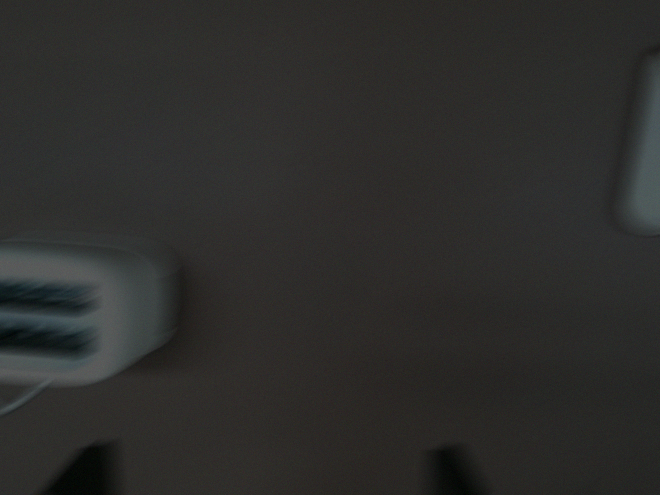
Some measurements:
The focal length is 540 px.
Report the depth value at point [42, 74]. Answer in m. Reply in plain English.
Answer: The depth of point [42, 74] is 0.635 metres.
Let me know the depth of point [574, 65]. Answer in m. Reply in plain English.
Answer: The distance from the camera to point [574, 65] comes out to 0.647 metres.
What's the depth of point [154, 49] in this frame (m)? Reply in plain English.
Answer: In camera coordinates, point [154, 49] has a depth of 0.637 metres.
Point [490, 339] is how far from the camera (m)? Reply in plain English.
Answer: The distance between the lens and point [490, 339] is 0.657 metres.
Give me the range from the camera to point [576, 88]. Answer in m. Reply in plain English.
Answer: From the lens, point [576, 88] is about 0.648 metres away.
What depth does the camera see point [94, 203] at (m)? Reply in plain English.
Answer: The camera is separated from point [94, 203] by 0.643 metres.
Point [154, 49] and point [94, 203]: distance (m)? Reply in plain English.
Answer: A straight line from point [154, 49] to point [94, 203] would be 0.197 metres long.
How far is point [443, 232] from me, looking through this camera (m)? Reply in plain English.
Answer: The camera is separated from point [443, 232] by 0.651 metres.
